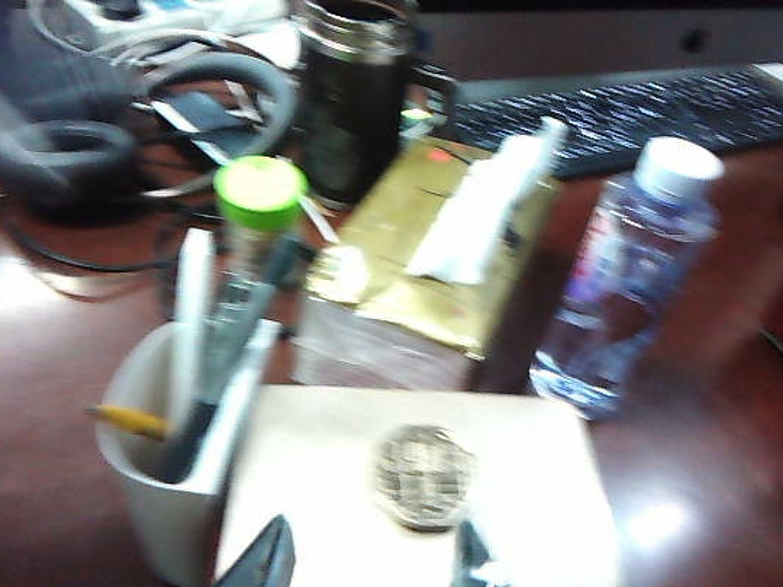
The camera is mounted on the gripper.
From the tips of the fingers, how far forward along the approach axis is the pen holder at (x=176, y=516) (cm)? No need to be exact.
11 centimeters or so.
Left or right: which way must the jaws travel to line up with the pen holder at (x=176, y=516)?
Left, judging by the image.
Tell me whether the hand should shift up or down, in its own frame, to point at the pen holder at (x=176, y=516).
Move down.
